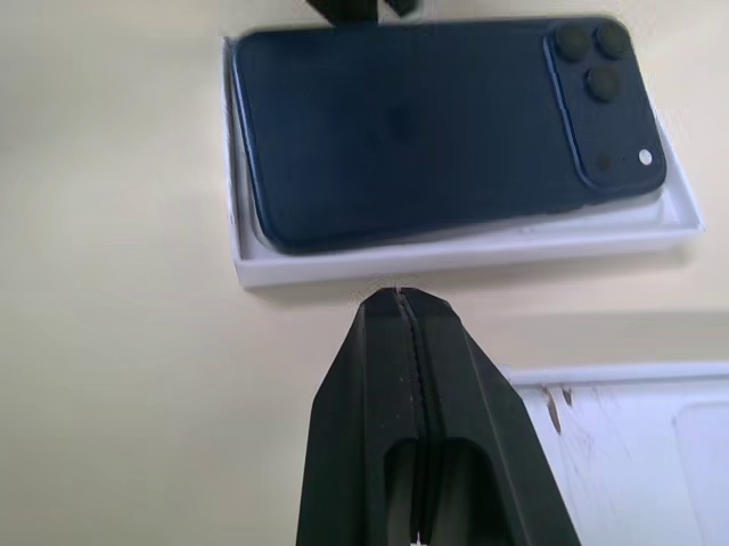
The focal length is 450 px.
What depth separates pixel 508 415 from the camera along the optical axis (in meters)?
0.062

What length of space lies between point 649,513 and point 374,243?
0.371 ft

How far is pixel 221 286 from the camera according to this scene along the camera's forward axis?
14.4cm

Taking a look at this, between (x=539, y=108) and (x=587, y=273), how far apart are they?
0.061 metres

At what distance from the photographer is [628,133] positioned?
6.28 inches

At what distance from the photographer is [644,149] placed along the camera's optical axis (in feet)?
0.525

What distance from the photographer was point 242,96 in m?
0.139

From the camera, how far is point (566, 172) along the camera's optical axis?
157 mm

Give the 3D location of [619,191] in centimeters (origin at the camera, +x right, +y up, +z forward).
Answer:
(9.2, 2.9, 15.8)

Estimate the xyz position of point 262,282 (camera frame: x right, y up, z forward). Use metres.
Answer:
(-0.030, -0.003, 0.140)

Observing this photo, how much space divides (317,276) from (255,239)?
0.072 ft

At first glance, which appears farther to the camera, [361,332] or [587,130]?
[587,130]

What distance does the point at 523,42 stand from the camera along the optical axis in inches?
6.30

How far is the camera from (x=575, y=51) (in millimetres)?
158

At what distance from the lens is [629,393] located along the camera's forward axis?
139mm

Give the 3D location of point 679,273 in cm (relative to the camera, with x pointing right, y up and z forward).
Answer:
(12.1, 0.0, 16.8)

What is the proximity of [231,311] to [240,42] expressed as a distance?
0.281 ft

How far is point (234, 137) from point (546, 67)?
112 mm

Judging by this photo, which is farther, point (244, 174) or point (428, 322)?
point (244, 174)

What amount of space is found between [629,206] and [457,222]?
73mm

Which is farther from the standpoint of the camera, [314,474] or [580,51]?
[580,51]
